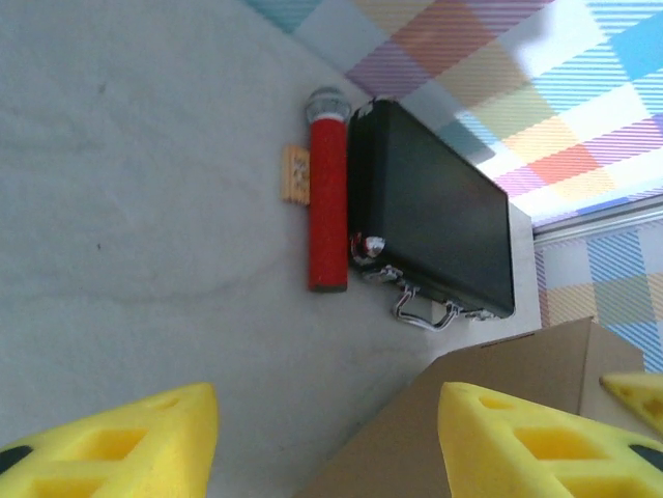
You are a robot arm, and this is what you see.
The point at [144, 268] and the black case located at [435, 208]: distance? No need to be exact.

Approximately 33 cm.

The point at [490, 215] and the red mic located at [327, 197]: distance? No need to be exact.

Approximately 28 cm.

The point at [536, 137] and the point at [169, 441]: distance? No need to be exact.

Approximately 69 cm.

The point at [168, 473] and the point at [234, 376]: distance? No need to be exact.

Approximately 29 cm.

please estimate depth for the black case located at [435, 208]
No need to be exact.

Approximately 49 cm.

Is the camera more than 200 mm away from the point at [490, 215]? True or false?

true

